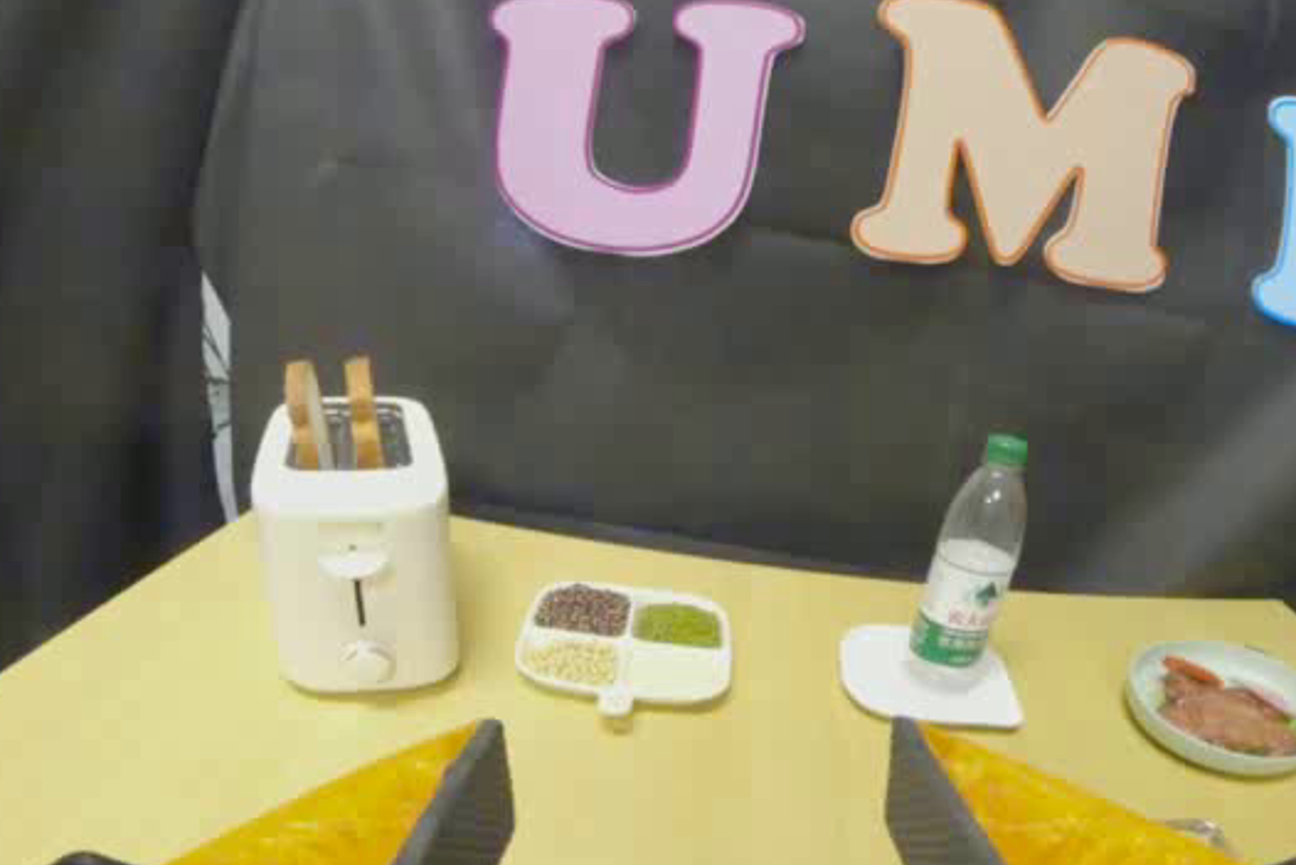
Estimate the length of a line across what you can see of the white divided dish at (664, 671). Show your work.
Physical size: about 15.6 cm
Edge pixels: (519, 640), (729, 665)
Size in the image = sqrt((729 - 519)^2 + (665 - 640)^2) = 211 px
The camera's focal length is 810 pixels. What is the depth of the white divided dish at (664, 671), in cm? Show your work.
Distance = focal length * physical size / size in the image = 810 * 15.6 / 211 = 59.9 cm
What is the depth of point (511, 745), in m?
0.47
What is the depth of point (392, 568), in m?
0.46
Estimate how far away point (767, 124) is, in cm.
74.9
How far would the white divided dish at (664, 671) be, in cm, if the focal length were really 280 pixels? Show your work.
Distance = focal length * physical size / size in the image = 280 * 15.6 / 211 = 20.7 cm
